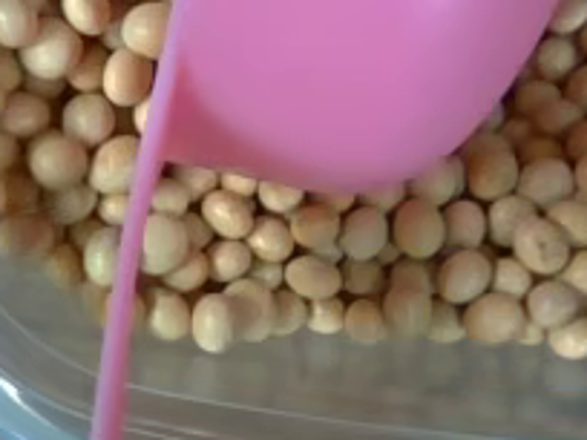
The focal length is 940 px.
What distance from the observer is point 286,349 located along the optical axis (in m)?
0.13

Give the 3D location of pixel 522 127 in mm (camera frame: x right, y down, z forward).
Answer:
(30, -12, 137)

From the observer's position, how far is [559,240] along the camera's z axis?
5.12 inches

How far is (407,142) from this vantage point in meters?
0.11

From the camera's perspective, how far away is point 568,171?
13.3cm

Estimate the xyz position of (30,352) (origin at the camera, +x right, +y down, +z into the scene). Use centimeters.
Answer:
(-2.9, 1.4, 9.8)

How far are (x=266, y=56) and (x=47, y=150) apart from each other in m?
0.04

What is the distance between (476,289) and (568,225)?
1.4cm

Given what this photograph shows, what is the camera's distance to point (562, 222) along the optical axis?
0.13m

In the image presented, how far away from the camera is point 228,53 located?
10.1 centimetres

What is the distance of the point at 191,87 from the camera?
0.337 ft

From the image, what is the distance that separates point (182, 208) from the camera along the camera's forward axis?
0.430 feet

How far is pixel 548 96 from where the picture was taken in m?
0.14

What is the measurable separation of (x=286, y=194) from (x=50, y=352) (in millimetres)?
41

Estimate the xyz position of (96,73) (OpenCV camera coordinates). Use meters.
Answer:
(-0.028, -0.021, 0.131)
